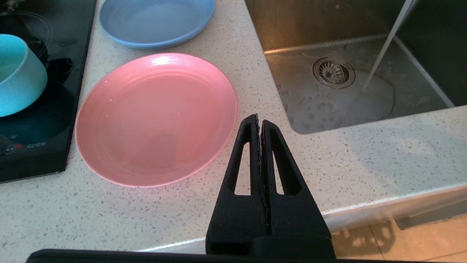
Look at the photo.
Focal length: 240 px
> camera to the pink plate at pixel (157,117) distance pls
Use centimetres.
31.7 cm
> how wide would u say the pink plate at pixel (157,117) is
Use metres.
0.198 m
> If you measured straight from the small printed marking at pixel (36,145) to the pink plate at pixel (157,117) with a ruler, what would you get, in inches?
6.1 in
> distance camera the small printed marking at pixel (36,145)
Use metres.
0.299 m
